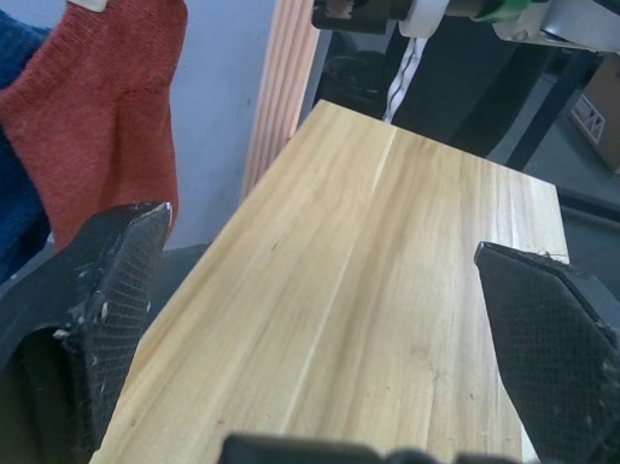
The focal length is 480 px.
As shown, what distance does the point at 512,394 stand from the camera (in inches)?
3.63

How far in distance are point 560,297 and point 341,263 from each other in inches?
12.83

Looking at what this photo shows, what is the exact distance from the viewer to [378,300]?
0.379m

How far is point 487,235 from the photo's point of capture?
0.464 metres

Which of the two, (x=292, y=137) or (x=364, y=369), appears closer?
(x=364, y=369)

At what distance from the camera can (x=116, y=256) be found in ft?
0.234

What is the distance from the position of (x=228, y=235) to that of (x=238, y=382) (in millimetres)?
136

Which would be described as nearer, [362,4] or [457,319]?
[362,4]

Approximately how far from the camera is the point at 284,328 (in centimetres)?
34.8

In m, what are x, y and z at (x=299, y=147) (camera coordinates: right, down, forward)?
(-0.012, -0.093, 0.518)

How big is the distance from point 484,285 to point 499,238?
385 mm

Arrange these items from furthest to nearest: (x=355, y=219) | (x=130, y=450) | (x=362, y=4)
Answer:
(x=355, y=219) > (x=130, y=450) > (x=362, y=4)

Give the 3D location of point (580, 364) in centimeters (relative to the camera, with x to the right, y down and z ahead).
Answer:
(4.1, 2.0, 7.2)

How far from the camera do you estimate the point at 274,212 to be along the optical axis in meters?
0.435

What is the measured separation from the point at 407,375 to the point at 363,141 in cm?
29.6

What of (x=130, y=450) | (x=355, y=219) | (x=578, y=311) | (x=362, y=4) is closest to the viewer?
(x=578, y=311)

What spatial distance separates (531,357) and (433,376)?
259 mm

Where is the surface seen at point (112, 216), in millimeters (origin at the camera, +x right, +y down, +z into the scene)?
(-36, -3, 84)

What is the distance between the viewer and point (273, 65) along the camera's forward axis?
0.448 m

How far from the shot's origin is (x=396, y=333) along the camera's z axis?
356 mm

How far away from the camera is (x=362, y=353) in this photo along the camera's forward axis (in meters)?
0.340

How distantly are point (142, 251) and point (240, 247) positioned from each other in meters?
0.315
